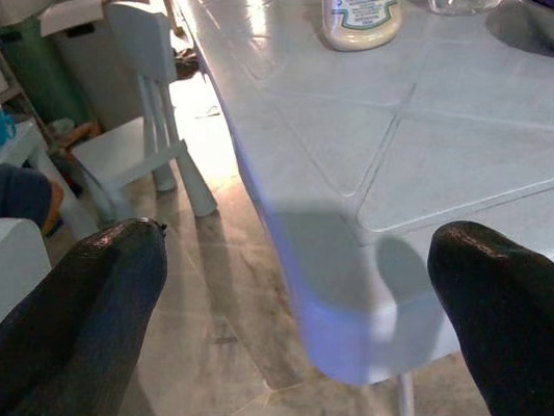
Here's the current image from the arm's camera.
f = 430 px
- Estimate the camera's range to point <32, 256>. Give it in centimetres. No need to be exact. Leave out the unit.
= 46
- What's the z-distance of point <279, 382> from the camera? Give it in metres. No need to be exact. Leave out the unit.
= 0.89
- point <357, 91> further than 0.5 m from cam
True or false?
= false
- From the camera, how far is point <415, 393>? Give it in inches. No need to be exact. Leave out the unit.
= 33
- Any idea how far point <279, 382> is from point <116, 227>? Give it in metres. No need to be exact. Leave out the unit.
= 0.88
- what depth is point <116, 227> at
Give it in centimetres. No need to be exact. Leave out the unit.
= 9
